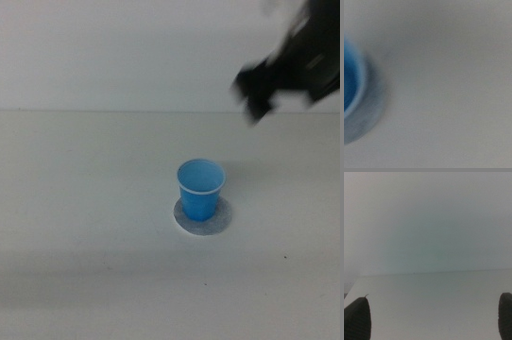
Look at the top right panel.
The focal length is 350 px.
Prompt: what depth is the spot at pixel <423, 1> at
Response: Somewhere near 34.2 cm.

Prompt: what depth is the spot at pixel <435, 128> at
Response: Somewhere near 32.8 cm.

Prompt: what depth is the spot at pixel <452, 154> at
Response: Somewhere near 32.7 cm.

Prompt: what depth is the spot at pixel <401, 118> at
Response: Somewhere near 32.6 cm.

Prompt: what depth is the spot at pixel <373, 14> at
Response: Somewhere near 33.7 cm.

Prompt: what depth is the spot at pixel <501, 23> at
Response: Somewhere near 34.8 cm.

